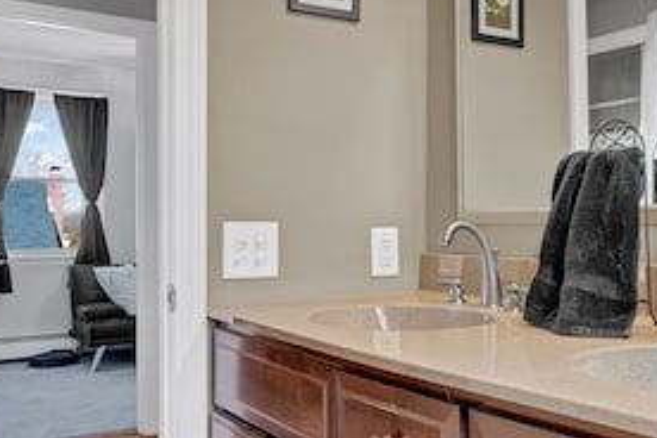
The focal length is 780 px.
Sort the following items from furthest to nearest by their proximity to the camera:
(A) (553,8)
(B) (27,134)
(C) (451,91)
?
(B) (27,134)
(C) (451,91)
(A) (553,8)

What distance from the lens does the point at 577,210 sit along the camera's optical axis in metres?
1.29

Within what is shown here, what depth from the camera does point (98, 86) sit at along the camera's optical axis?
740 centimetres

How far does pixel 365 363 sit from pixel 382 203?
3.07ft

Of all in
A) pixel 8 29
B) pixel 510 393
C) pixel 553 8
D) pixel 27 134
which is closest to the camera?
pixel 510 393

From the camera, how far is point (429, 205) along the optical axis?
2.09 metres

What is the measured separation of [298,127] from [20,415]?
371 cm

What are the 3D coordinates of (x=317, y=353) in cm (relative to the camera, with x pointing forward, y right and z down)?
(131, -1, 22)

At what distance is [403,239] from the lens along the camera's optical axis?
207 centimetres

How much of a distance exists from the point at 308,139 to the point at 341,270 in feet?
1.09

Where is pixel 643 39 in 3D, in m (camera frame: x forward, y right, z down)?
(1.42, 0.60, -0.35)

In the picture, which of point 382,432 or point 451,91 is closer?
point 382,432

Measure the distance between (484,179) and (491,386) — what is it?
1.08 m

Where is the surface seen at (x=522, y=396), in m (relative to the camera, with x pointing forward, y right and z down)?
(0.82, 0.21, 0.19)

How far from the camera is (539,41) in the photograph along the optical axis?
5.69ft

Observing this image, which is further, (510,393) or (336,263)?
(336,263)

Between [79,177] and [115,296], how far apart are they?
50.0 inches

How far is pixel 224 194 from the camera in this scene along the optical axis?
1856mm

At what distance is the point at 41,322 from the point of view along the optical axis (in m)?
7.14

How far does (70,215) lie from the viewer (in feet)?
24.3

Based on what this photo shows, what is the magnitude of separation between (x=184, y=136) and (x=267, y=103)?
0.71ft

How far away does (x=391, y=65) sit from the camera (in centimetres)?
206
